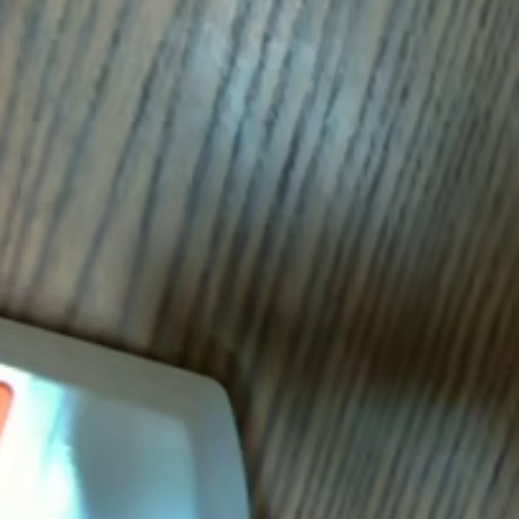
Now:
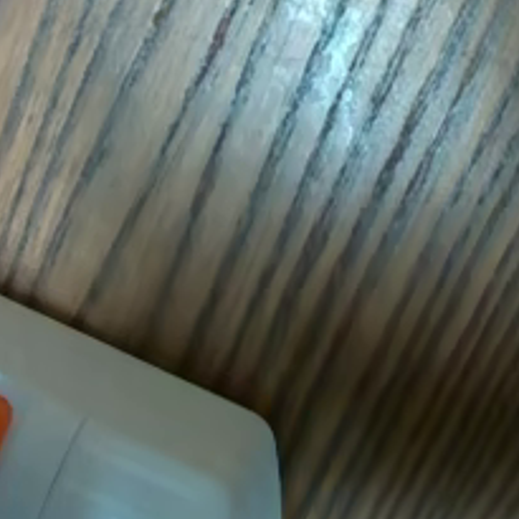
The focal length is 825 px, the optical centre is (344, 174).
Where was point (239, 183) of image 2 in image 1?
[175, 203]
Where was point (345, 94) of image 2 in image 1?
[245, 123]
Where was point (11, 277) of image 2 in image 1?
[6, 302]
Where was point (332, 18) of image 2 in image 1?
[228, 68]
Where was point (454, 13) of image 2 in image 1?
[315, 52]
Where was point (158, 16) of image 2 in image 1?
[97, 84]
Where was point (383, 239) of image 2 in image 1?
[289, 230]
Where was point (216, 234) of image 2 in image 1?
[163, 246]
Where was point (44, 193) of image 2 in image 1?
[25, 234]
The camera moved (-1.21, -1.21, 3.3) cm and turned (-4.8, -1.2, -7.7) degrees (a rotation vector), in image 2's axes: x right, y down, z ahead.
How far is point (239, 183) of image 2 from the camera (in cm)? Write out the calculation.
In image 1: (175, 203)
Lens distortion: small
Without the rotation = (175, 203) rotated by (4.8, 1.2, 7.7) degrees = (195, 112)
Parallax in y = 112 - 183 = -71 px
Pixels from centre = 112 - 174 = -62 px
Depth = (focal length * move down - pixels from centre * move ahead) / parallax = (825 * (-1.21) - (-62) * 3.3) / (-71) = (-998.25 - (-204.6)) / (-71) = -793.65 / (-71) = 11.2 cm
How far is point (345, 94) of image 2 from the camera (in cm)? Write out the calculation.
In image 1: (245, 123)
Lens distortion: small
Without the rotation = (245, 123) rotated by (4.8, 1.2, 7.7) degrees = (274, 42)
Parallax in x = 274 - 345 = -71 px
Pixels from centre = 274 - 344 = -70 px
Depth = (focal length * move right - pixels from centre * move ahead) / parallax = (825 * (-1.21) - (-70) * 3.3) / (-71) = (-998.25 - (-231)) / (-71) = -767.25 / (-71) = 10.8 cm
